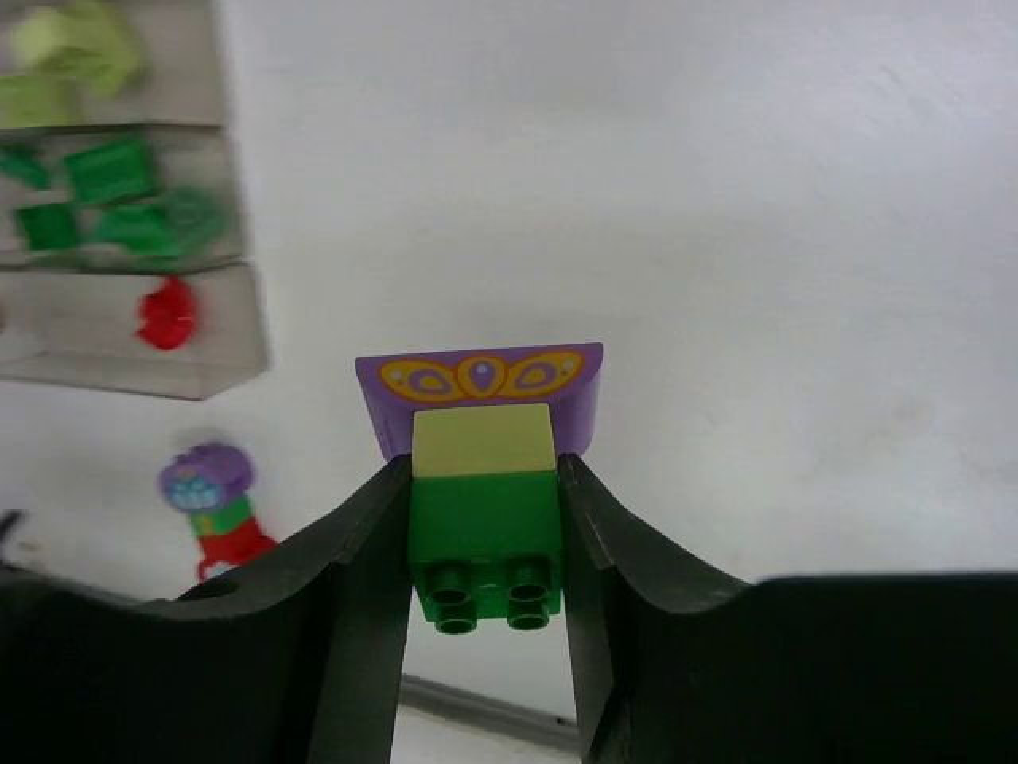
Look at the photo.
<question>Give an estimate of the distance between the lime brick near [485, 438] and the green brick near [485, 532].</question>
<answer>~2.2 cm</answer>
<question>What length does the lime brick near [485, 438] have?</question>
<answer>~3.0 cm</answer>
